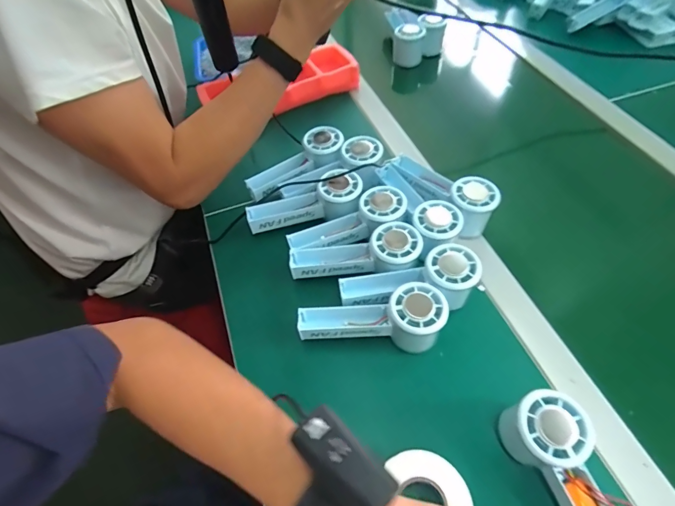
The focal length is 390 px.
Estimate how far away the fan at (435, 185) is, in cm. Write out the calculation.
Edge pixels: (401, 155), (481, 234)
Physical size: about 14.9 cm
Size in pixels = sqrt((481 - 401)^2 + (234 - 155)^2) = 112 px
Depth = focal length * physical size / size in pixels = 390 * 14.9 / 112 = 51.9 cm
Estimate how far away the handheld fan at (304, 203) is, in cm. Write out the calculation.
Edge pixels: (250, 229), (361, 179)
Physical size: about 15.9 cm
Size in pixels = sqrt((361 - 250)^2 + (229 - 179)^2) = 122 px
Depth = focal length * physical size / size in pixels = 390 * 15.9 / 122 = 50.8 cm
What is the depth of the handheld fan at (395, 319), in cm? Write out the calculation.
Edge pixels: (297, 317), (448, 317)
Physical size: about 16.0 cm
Size in pixels = 448 - 297 = 151 px
Depth = focal length * physical size / size in pixels = 390 * 16.0 / 151 = 41.3 cm
